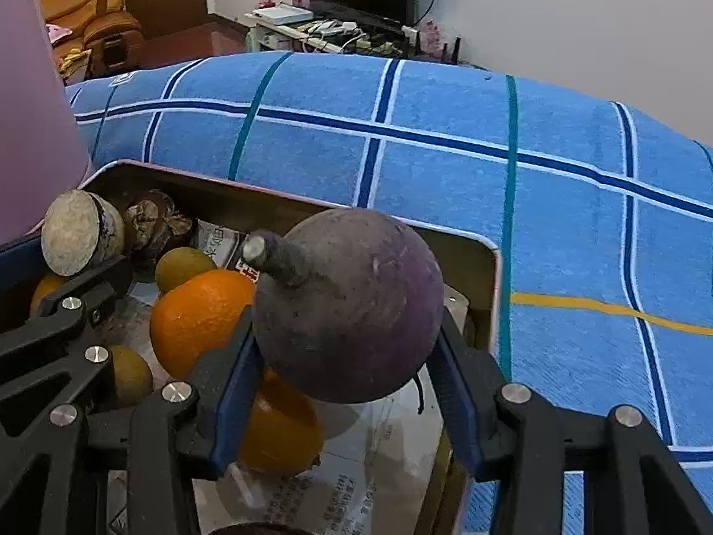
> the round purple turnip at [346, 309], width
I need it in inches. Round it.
2 in.
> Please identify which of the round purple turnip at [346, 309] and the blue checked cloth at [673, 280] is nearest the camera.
The round purple turnip.
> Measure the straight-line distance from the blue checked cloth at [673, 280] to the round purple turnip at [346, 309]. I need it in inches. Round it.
8 in.
